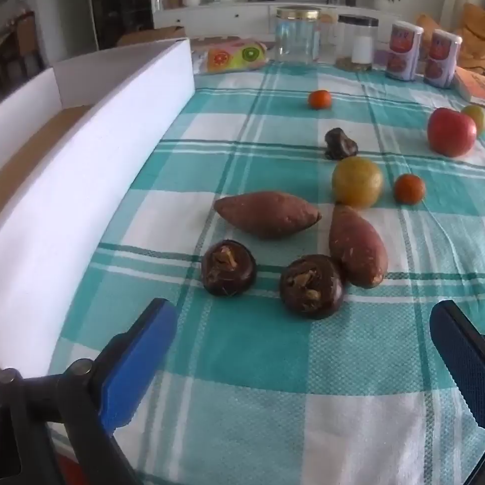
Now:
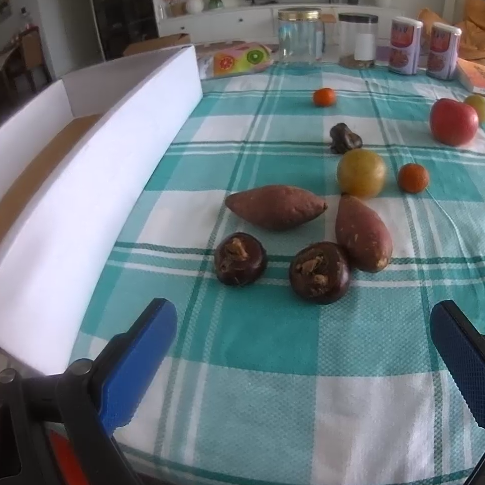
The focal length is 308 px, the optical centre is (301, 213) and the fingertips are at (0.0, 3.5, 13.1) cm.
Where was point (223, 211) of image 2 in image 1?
[212, 216]
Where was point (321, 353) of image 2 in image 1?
[312, 370]
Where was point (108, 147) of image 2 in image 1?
[95, 142]
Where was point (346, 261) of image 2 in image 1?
[340, 275]
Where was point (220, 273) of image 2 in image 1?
[208, 282]
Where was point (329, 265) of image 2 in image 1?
[323, 280]
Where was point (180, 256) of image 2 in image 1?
[165, 261]
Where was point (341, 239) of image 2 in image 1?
[335, 252]
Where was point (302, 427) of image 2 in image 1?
[291, 445]
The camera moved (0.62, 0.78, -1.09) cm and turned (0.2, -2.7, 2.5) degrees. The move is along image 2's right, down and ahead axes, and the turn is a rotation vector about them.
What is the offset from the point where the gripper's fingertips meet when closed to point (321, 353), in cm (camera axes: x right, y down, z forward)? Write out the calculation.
In image 1: (312, 370)
Lens distortion: too large to triangulate
Depth by eye ~ 19.0 cm
Right of the camera ~ 1.4 cm
Down from the camera ~ 9.3 cm
From the fingertips = (right, down, depth) - fingertips = (1.4, 9.3, 19.0) - (0.0, 3.5, 13.1) = (1.4, 5.8, 5.9) cm
Would the fingertips close on that exact spot? no
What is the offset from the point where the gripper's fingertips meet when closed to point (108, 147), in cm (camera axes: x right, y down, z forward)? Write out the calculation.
In image 1: (95, 142)
Lens distortion: too large to triangulate
Depth by eye ~ 24.0 cm
Right of the camera ~ -17.8 cm
Down from the camera ~ -6.2 cm
From the fingertips = (right, down, depth) - fingertips = (-17.8, -6.2, 24.0) - (0.0, 3.5, 13.1) = (-17.8, -9.7, 10.9) cm
Would the fingertips close on that exact spot? no
